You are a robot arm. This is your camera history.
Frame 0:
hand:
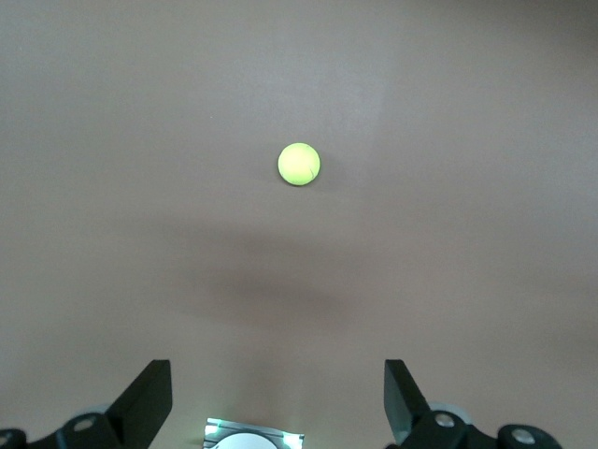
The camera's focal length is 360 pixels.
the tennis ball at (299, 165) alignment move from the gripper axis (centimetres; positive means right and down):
[0.6, -12.5]
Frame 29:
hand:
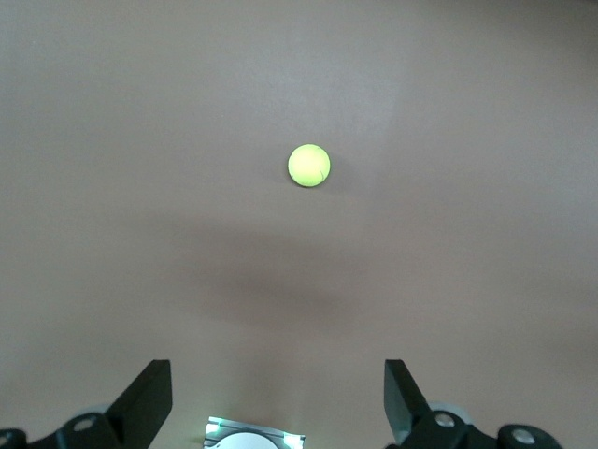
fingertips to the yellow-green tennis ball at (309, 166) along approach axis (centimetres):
40.5
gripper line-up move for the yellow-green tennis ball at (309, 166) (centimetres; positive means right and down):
[2.2, -12.2]
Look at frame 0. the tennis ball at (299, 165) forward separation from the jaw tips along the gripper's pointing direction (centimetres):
40.5
